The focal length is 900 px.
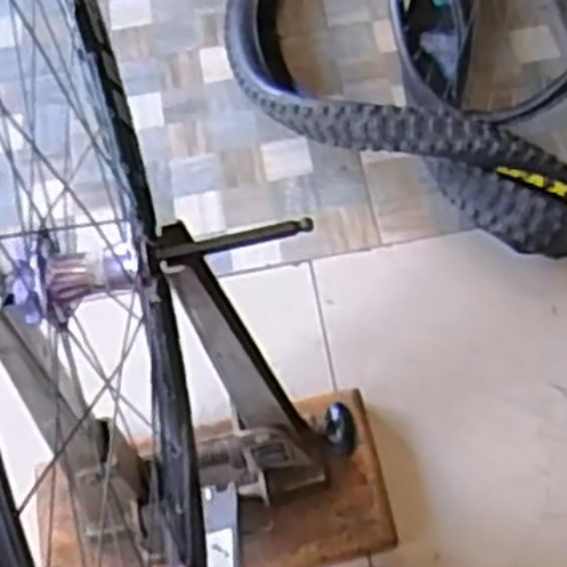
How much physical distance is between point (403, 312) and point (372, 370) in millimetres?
83

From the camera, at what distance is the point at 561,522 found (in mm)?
1009

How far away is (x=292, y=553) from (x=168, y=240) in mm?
507

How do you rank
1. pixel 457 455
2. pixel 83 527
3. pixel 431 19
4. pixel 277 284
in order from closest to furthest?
pixel 83 527
pixel 457 455
pixel 277 284
pixel 431 19

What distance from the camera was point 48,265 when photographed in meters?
0.57

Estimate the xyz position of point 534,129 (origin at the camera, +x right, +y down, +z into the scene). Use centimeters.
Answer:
(35.8, -21.9, 126.2)

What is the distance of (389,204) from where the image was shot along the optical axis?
1.21m

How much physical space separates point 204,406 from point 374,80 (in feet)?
1.77

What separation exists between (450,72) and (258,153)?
11.52 inches

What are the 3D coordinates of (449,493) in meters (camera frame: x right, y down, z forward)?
(0.190, 0.240, 1.034)

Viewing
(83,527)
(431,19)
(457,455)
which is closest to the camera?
(83,527)

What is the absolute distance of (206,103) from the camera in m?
1.32

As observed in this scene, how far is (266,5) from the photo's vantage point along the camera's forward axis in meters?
1.38

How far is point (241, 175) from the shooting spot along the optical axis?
1253 mm

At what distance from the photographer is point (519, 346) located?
1100 millimetres

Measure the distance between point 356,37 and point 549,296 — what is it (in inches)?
20.05

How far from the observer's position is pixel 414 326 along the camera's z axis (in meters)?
1.10

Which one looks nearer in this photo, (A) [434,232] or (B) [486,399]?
(B) [486,399]

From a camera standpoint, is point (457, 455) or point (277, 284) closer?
point (457, 455)

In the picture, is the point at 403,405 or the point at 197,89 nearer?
the point at 403,405

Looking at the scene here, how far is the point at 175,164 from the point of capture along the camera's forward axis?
4.148 feet

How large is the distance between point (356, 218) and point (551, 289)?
0.27m

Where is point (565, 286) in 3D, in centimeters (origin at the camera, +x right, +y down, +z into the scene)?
(35.7, 0.5, 112.7)
